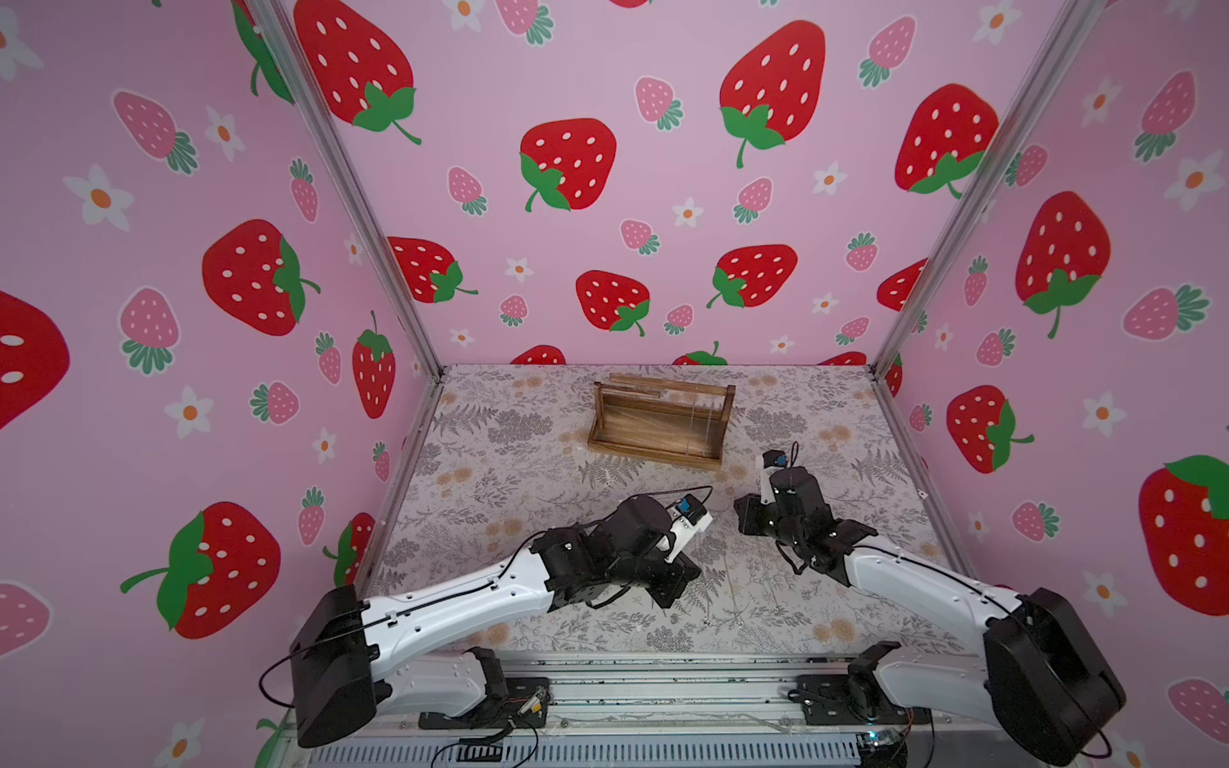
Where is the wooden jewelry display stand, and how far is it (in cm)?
(637, 415), 113.4 cm
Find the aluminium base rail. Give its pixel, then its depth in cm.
(610, 712), 75.3 cm
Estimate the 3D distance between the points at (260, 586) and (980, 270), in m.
1.370
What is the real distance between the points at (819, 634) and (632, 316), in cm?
78.3
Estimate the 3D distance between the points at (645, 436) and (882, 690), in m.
0.645
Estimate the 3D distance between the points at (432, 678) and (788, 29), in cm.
104.8
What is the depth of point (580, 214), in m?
0.953
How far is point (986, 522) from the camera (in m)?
0.910
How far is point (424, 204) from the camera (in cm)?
93.0
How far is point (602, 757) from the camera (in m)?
0.711
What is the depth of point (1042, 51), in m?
0.743
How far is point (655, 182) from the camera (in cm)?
91.9
